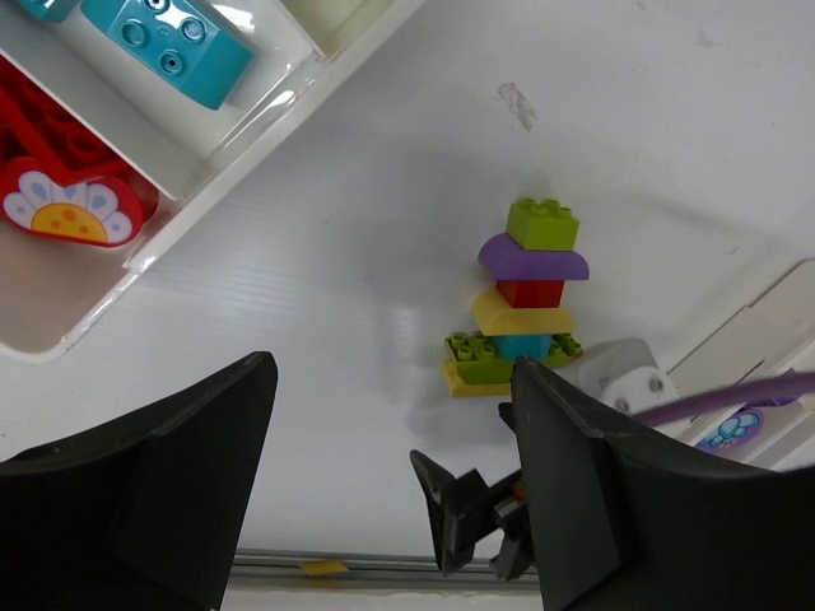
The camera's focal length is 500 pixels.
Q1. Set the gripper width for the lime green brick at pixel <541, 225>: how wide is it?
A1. 4.2 cm

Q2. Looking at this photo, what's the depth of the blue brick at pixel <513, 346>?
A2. Its depth is about 32.6 cm.

